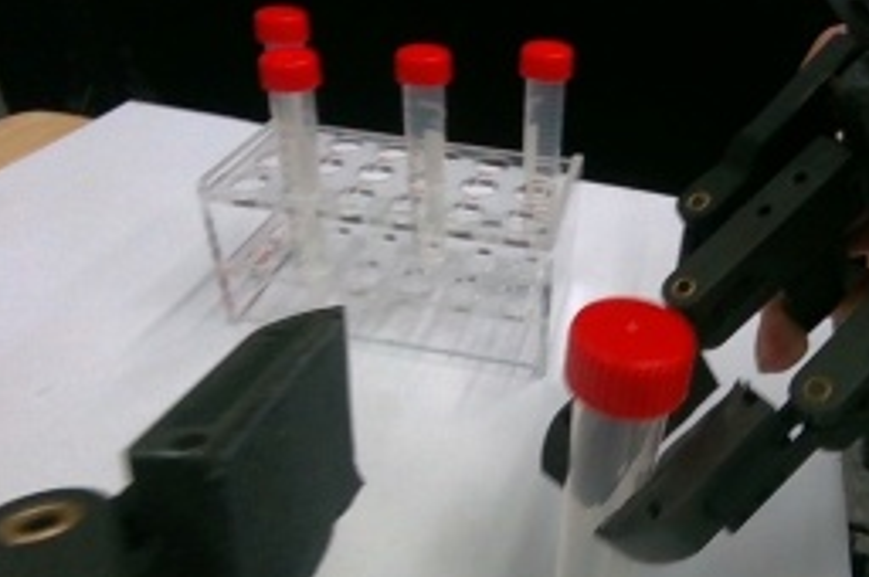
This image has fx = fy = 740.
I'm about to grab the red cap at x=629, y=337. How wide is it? 2.0 centimetres
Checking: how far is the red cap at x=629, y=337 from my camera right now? 12.2 centimetres
